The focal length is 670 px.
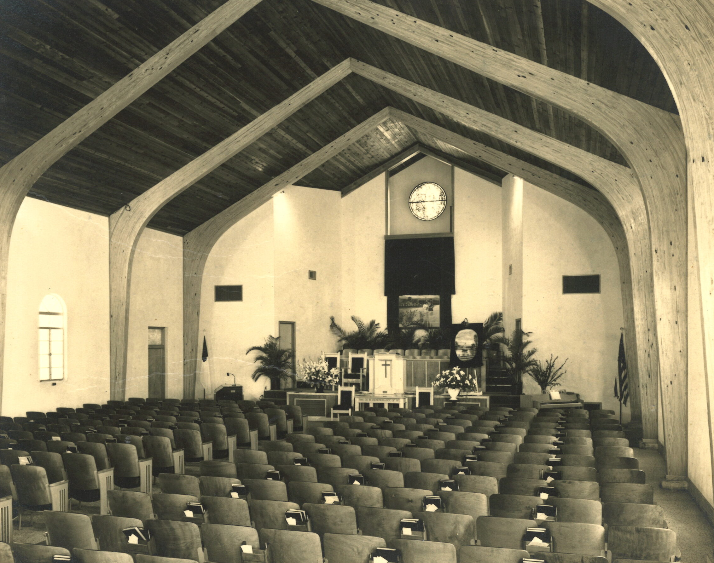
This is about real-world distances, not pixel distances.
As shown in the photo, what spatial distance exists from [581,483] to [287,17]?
933cm

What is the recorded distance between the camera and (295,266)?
2085 cm

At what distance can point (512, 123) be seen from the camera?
12.8 m

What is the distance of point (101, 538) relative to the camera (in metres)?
4.92

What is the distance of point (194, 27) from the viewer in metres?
11.0

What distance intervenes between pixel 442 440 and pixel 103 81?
313 inches

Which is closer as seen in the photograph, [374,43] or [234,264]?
[374,43]

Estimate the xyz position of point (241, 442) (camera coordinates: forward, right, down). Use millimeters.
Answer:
(10668, -1832, 2553)

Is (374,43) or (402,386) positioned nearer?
(374,43)

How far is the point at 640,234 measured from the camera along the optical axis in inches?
475

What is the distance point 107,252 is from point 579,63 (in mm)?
11659

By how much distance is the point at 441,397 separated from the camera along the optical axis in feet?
58.0

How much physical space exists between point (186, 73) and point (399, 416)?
7.30m

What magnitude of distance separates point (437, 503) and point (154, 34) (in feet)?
28.3

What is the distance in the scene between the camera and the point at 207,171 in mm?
15226

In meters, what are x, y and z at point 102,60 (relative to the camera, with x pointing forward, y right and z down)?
(10.53, -4.02, -3.50)

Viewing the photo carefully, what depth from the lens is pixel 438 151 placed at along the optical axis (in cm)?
2225

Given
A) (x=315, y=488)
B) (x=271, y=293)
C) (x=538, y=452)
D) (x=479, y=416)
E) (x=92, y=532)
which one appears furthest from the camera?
(x=271, y=293)

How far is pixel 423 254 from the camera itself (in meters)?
22.9

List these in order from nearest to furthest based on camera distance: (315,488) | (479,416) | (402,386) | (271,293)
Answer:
(315,488) < (479,416) < (402,386) < (271,293)

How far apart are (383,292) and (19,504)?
16.8 m

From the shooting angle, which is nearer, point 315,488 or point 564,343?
point 315,488

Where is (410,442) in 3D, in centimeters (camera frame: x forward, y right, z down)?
(890, 72, 214)
